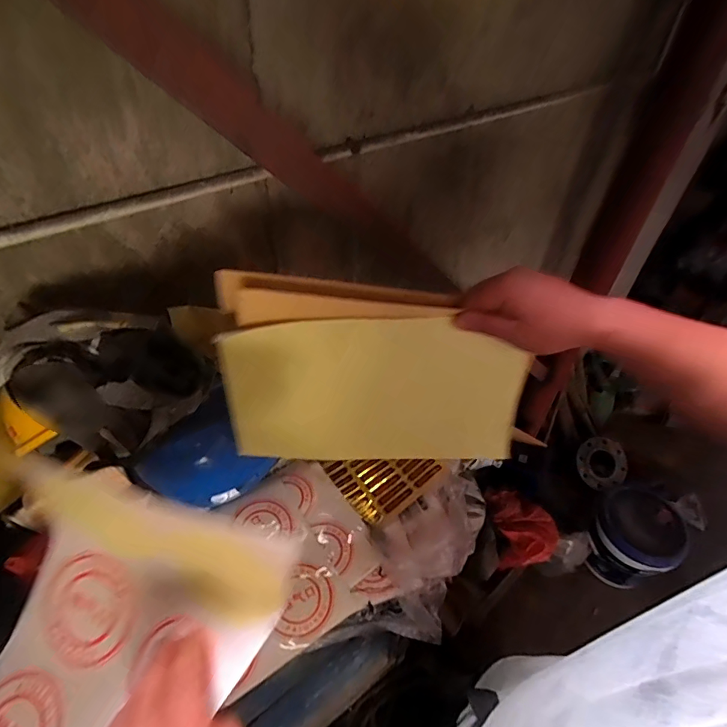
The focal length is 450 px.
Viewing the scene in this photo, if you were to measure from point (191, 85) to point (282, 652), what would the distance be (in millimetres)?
661

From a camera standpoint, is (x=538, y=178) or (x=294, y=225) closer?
(x=294, y=225)

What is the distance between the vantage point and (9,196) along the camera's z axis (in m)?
0.58

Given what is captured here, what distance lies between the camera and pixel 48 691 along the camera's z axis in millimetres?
363

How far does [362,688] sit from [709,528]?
1591 millimetres

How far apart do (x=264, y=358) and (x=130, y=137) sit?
37.1 centimetres

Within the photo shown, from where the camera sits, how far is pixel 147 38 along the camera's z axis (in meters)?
0.41

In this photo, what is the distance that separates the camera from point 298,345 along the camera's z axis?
0.54 meters

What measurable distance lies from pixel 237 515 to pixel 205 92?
562 millimetres

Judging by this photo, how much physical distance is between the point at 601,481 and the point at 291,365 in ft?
5.95

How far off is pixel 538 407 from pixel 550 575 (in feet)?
2.12

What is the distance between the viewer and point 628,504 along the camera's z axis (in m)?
1.54

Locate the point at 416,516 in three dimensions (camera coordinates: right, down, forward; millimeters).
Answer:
(84, 242, 706)

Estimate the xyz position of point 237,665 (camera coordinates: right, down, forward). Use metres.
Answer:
(-0.088, 0.211, 0.312)

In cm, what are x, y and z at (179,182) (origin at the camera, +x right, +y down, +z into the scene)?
(-28.1, -27.7, 68.3)

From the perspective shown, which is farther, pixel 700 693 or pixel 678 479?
pixel 678 479

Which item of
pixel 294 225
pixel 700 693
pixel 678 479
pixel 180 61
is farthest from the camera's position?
pixel 678 479

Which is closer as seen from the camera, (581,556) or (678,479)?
(581,556)

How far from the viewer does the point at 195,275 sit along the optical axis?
79.3 cm

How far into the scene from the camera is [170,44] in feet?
1.38

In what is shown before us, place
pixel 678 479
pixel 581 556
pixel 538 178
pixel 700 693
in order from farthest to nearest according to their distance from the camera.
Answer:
1. pixel 678 479
2. pixel 581 556
3. pixel 538 178
4. pixel 700 693

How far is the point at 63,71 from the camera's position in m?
0.53

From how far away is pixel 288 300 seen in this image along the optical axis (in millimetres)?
471
